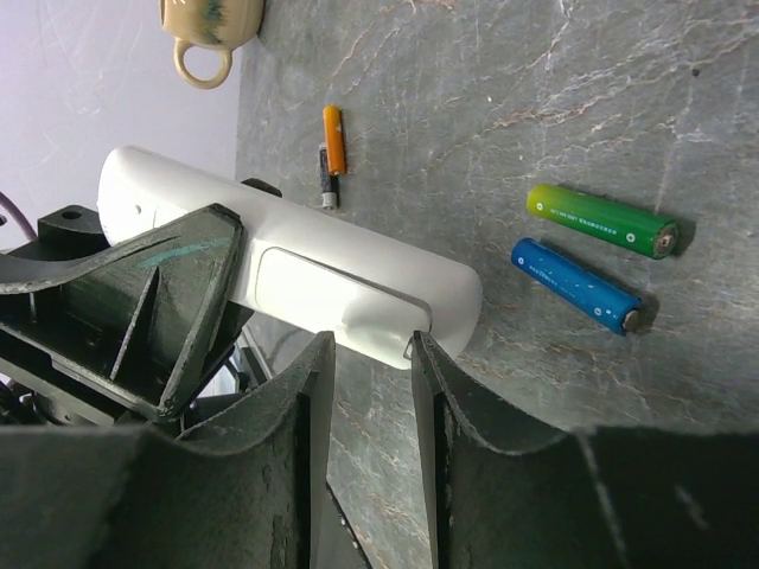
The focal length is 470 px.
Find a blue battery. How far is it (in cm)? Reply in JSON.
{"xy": [599, 299], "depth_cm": 12.1}
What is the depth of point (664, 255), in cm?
11.2
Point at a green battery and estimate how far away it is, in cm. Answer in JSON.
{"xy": [631, 228], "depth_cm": 11.3}
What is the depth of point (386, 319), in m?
0.15
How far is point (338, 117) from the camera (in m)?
0.28
